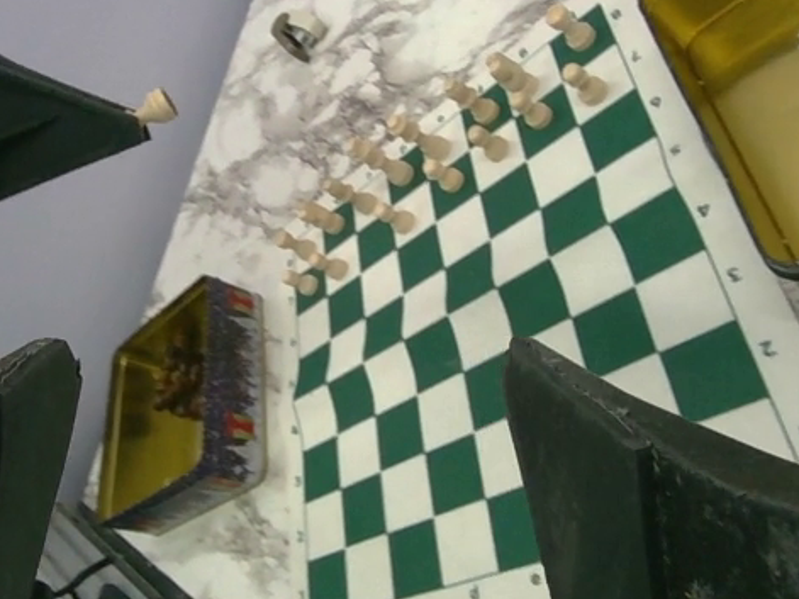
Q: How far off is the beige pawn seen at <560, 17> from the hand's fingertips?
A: Approx. 351 millimetres.
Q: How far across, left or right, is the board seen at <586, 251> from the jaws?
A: Right: 150 millimetres.
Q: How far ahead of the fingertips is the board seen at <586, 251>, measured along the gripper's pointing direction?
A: Approx. 172 millimetres.
